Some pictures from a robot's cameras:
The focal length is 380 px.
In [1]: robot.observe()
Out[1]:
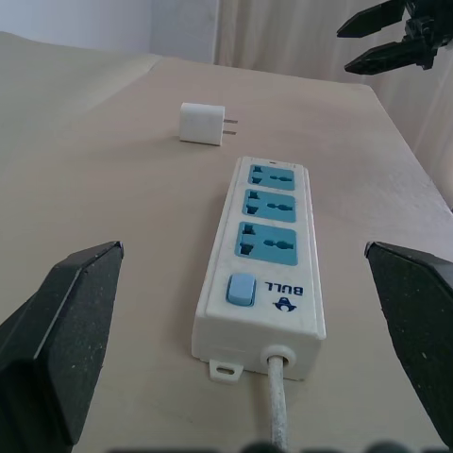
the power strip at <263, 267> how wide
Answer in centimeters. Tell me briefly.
The true width of the power strip at <263, 267> is 5.6 cm.

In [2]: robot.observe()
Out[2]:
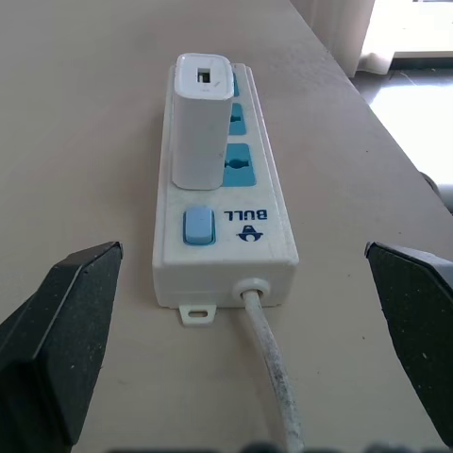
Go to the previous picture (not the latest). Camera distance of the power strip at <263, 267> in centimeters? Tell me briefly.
The distance between the lens and the power strip at <263, 267> is 18.8 cm.

